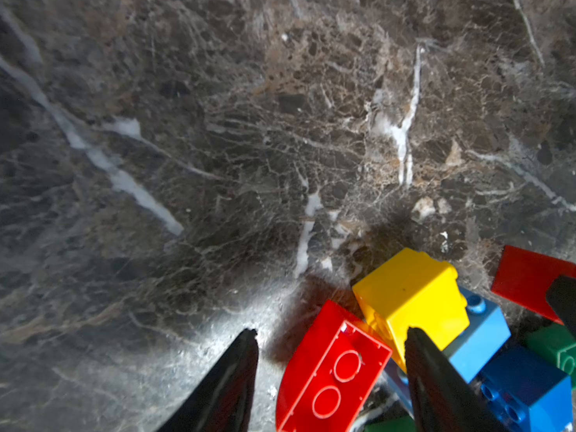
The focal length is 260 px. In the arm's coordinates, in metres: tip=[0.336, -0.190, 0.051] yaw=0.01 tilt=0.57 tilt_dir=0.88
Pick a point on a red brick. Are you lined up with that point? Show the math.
Red brick: at (332, 368)
Where the gripper would land: (300, 299)
Offset right in the picture ≈ 0.008 m
Offset up in the picture ≈ -0.022 m
Picture right, in the arm's axes = (cos(yaw), sin(yaw)) = (cos(0.01), sin(0.01)) = (1.000, 0.010)
Picture up, in the arm's axes = (-sin(yaw), cos(yaw)) = (-0.010, 1.000)
Move = offset right × picture right + offset up × picture up = 0.008 × (1.000, 0.010) + (-0.022) × (-0.010, 1.000) = (0.008, -0.022) m
Target = tip + move = (0.336, -0.190) + (0.008, -0.022) = (0.344, -0.212) m
Length of the move = √(0.008² + (-0.022)²) = 0.023 m
Lined up (within 0.02 m)? 0.023 ≥ 0.02, so no
